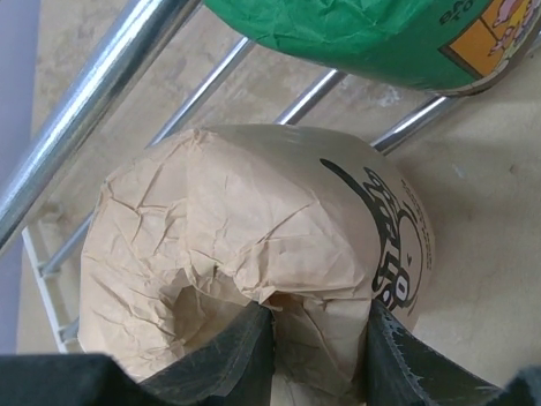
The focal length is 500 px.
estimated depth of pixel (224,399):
2.7 inches
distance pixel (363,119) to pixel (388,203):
5.2 inches
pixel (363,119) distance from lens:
10.9 inches
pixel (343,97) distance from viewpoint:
11.2 inches
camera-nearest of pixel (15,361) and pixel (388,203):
pixel (15,361)
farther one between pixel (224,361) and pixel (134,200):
pixel (134,200)
